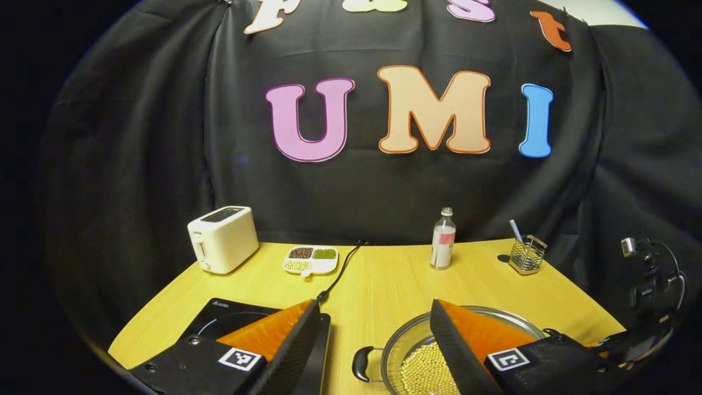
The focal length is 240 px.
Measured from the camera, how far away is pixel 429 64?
0.566 m

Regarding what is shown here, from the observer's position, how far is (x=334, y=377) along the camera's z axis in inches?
10.13

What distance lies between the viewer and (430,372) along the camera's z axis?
0.232 meters

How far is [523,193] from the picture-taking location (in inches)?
25.12

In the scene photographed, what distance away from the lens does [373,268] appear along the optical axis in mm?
605

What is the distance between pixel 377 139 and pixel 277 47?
535mm

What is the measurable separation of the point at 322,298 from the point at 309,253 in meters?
0.219

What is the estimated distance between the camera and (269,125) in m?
0.719

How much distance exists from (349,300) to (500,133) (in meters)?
0.684

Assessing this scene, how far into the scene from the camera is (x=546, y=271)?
46.0cm

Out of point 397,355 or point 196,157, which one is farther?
point 196,157

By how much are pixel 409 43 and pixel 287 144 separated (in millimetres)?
535

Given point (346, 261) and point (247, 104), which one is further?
point (247, 104)

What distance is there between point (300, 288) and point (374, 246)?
308 mm

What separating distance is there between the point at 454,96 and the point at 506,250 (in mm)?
578

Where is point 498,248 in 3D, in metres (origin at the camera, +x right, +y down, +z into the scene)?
(0.482, 0.192, 0.640)

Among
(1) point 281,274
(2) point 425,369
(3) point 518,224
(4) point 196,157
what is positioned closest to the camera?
(2) point 425,369

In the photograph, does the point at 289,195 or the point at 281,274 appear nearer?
the point at 281,274

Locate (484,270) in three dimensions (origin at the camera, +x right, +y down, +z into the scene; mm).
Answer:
(361, 228, 532)

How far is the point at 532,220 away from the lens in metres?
0.645

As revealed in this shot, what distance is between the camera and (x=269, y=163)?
758 mm

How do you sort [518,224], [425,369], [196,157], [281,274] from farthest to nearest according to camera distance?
[196,157] → [518,224] → [281,274] → [425,369]

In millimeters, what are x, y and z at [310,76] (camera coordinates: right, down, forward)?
(-139, -437, 645)
